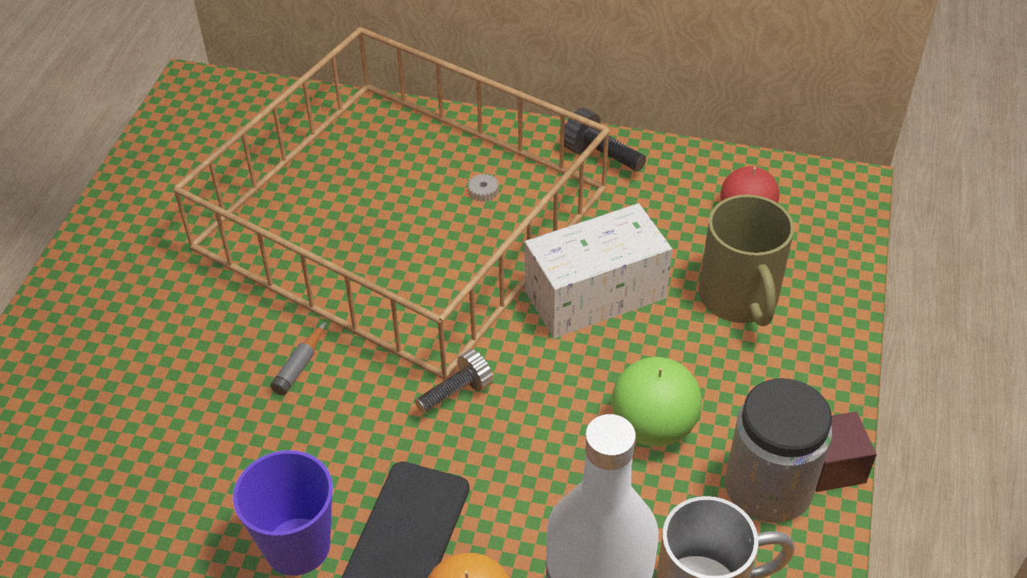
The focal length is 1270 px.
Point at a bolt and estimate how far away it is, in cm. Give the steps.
Pixel: (466, 376)
Opposite edges: (418, 407), (486, 362)
Span in pixels = √((486 − 418)² + (407 − 362)²) = 82 px
Real span ≈ 7.4 cm
Depth = focal length × real span ÷ span in pixels = 1270 × 7.4 ÷ 82 = 114.6 cm
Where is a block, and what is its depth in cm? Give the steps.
Pixel: (846, 454)
Opposite edges: (842, 486), (858, 416)
Span in pixels = √((858 − 842)² + (486 − 416)²) = 72 px
Real span ≈ 6.2 cm
Depth = focal length × real span ÷ span in pixels = 1270 × 6.2 ÷ 72 = 109.4 cm
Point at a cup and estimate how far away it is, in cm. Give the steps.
Pixel: (287, 506)
Opposite edges: (236, 510), (331, 514)
Span in pixels = √((331 − 236)² + (514 − 510)²) = 95 px
Real span ≈ 7.9 cm
Depth = focal length × real span ÷ span in pixels = 1270 × 7.9 ÷ 95 = 105.6 cm
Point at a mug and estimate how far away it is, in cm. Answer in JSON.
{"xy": [716, 543], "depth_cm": 103.4}
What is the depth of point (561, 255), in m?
1.19
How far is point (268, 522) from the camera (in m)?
1.06
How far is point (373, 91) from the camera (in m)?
1.46
